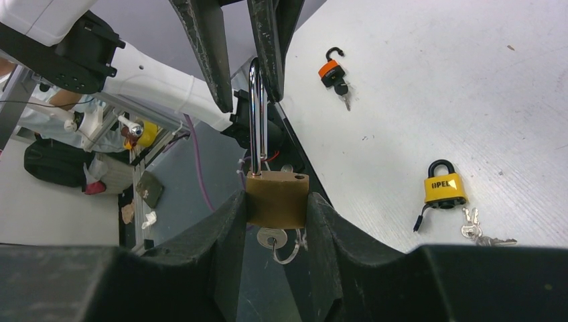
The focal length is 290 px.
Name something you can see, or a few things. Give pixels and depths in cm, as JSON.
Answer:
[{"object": "chrome shackle", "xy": [256, 113], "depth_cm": 13.7}, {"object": "brass padlock", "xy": [276, 198], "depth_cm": 13.8}, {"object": "silver key", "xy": [271, 237], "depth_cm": 15.4}]

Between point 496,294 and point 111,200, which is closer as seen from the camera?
point 496,294

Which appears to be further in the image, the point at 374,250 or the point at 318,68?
the point at 318,68

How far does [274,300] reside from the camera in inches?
20.02

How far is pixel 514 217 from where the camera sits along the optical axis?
0.347m

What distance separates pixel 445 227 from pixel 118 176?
101.95 inches

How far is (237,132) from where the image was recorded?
0.522 meters

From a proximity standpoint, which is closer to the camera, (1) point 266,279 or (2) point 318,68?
(1) point 266,279

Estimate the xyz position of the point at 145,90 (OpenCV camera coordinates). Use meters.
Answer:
(-0.203, -0.105, 0.431)

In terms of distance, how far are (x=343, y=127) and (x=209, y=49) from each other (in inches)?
17.35

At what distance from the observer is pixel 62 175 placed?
221.3cm

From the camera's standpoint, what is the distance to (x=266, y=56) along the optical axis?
12.4cm

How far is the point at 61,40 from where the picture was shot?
0.332m

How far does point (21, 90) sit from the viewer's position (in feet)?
2.496

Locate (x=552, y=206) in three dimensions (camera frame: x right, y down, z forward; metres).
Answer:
(0.311, 0.053, 0.329)

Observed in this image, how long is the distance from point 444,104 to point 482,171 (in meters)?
0.116

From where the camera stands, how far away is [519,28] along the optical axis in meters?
0.410

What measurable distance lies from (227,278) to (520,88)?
466 millimetres
